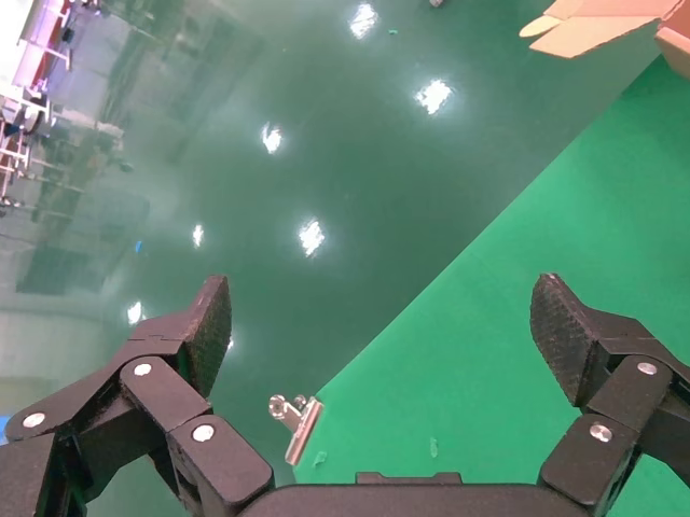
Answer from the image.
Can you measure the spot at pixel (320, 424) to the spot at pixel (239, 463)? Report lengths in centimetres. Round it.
43 cm
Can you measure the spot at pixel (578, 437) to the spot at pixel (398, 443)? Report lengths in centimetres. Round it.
35 cm
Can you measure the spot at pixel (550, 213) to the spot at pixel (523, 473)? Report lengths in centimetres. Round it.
19 cm
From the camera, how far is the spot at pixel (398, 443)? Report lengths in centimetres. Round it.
41 cm
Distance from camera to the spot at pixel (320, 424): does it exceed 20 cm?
yes
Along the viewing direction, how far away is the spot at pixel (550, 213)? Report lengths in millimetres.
359 mm
